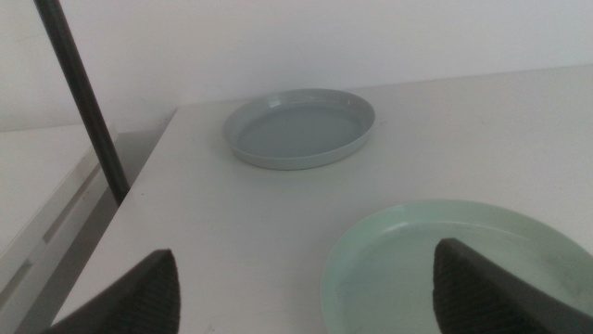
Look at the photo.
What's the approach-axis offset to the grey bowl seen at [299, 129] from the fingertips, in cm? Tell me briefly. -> I'd say 42.3 cm.
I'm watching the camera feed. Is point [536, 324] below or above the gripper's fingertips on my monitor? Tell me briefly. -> In the image, point [536, 324] is below the gripper's fingertips.
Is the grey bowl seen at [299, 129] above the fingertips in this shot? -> Yes.
